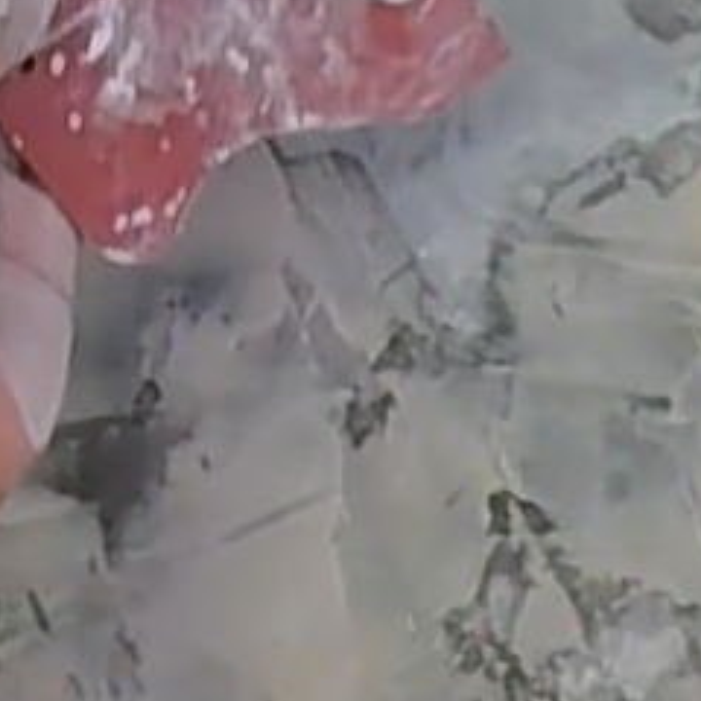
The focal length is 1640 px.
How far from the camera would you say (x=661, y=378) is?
405mm

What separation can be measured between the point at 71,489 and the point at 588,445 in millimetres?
141

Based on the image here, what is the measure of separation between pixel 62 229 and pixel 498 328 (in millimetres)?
126

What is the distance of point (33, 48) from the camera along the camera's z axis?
1.086 ft

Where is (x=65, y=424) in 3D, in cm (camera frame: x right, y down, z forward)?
(-7.7, 2.0, 44.9)

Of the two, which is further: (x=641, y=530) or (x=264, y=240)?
(x=264, y=240)

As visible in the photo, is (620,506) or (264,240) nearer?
(620,506)

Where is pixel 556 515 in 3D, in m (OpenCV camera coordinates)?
(0.051, 0.041, 0.407)

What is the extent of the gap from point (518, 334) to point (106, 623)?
0.133m

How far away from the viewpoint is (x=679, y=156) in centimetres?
41.8

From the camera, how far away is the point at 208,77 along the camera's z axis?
1.174ft

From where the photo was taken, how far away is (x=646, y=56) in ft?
1.401

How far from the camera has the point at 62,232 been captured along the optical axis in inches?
13.62

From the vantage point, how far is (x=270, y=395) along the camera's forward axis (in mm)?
439

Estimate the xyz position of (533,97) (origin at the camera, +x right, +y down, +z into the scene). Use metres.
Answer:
(0.048, -0.066, 0.433)

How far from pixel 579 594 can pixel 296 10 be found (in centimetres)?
15.5

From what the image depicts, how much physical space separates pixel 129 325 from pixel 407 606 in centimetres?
11.1

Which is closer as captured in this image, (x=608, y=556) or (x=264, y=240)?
(x=608, y=556)

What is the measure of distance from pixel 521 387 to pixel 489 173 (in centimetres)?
5.8

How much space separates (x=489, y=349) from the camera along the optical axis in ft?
1.386

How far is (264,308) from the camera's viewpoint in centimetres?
44.5
